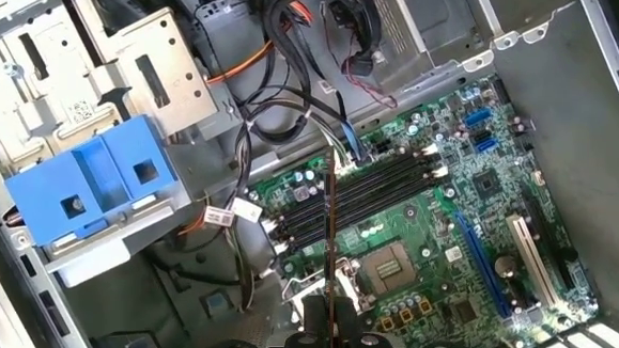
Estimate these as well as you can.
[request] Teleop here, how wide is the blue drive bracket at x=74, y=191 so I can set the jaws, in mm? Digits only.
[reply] 41
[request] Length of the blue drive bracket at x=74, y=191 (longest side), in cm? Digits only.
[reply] 8.3
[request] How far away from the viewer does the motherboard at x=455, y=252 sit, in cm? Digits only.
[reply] 37.7
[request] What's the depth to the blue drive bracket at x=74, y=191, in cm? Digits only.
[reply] 21.8
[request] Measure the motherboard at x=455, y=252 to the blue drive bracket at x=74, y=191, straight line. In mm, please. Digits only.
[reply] 308
